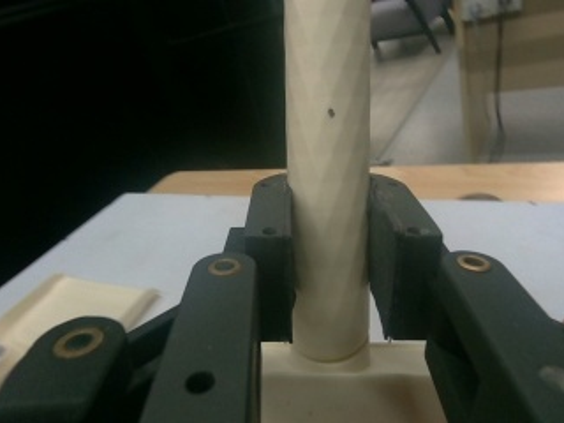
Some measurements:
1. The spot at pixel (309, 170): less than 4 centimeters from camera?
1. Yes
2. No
2
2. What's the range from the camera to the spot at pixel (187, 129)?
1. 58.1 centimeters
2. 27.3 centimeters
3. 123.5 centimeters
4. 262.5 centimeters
3
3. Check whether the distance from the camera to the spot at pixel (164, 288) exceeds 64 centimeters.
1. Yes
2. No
2
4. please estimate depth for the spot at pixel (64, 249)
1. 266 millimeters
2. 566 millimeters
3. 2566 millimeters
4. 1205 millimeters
2
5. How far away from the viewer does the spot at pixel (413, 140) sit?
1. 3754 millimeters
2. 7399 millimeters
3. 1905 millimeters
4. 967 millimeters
3
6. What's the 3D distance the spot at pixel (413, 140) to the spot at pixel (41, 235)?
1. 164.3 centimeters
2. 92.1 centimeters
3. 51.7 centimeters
1
